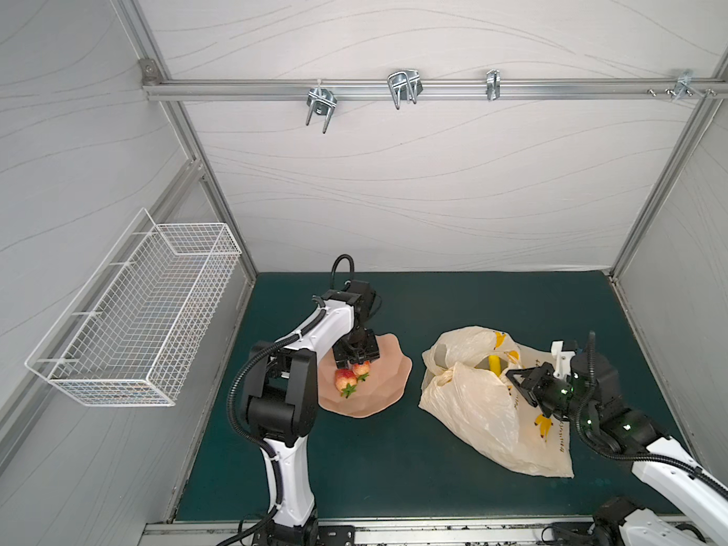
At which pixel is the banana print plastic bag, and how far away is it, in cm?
(467, 384), 76.4 cm
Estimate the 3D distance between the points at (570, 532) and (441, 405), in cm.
35.3
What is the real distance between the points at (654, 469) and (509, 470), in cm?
35.6
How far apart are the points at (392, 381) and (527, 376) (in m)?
0.359
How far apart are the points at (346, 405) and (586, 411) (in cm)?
55.3
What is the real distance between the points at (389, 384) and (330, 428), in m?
0.174
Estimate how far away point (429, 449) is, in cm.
87.5
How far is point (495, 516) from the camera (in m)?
0.798
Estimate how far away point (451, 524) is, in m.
0.784
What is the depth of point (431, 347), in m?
0.997
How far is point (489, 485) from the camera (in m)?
0.825
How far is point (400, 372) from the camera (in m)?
0.977
